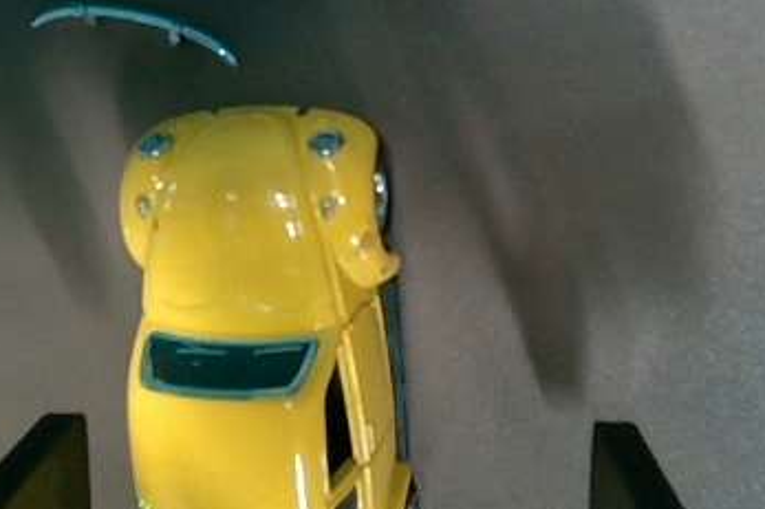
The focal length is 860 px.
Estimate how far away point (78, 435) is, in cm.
14.9
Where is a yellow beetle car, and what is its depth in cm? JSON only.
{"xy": [267, 417], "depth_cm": 13.7}
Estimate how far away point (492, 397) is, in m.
0.167
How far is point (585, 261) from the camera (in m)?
0.156
